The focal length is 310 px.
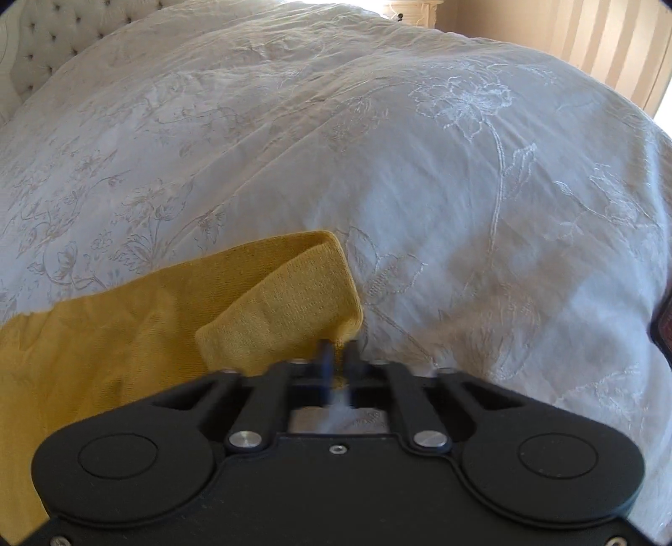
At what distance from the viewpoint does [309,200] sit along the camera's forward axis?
188mm

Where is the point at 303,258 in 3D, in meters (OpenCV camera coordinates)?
(-0.020, -0.009, 0.162)

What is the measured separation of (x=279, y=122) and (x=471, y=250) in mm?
208

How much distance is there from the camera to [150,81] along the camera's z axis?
1.720ft

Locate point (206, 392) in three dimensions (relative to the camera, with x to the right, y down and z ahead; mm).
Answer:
(-38, 33, 78)

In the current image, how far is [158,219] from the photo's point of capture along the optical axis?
0.270 metres

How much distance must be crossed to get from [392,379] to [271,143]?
0.739 ft

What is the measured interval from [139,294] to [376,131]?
0.231 metres

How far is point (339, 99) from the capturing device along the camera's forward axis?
0.228m

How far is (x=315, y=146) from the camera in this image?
206 mm

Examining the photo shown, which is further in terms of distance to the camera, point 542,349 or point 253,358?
point 253,358

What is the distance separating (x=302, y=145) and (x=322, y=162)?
0.032 metres

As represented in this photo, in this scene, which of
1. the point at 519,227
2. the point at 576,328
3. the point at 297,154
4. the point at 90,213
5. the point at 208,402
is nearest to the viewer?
the point at 208,402

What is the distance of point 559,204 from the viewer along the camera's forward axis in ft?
0.509

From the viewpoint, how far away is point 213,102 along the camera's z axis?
15.66 inches

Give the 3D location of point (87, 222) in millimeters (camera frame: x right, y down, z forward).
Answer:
(-331, -69, 303)

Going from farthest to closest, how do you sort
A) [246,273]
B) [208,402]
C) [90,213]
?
[90,213]
[246,273]
[208,402]

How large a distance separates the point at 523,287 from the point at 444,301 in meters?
0.043

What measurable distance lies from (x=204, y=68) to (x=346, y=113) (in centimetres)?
51.2

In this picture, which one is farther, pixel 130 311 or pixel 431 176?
pixel 130 311

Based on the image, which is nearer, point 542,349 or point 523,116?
point 542,349

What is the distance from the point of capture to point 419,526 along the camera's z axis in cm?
3.5

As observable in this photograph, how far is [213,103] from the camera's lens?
15.59 inches
